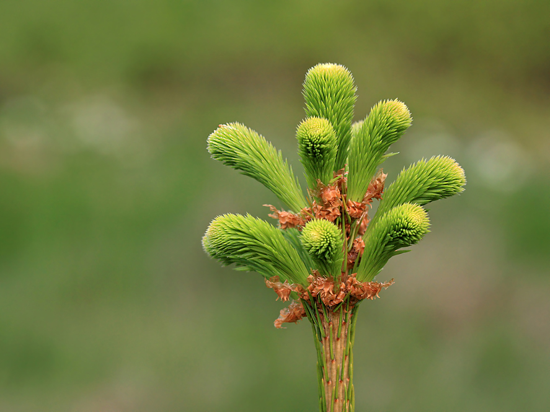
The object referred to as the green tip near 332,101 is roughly 2 centimetres long.
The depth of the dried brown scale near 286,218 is 13 centimetres.
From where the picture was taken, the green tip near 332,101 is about 13 centimetres away.
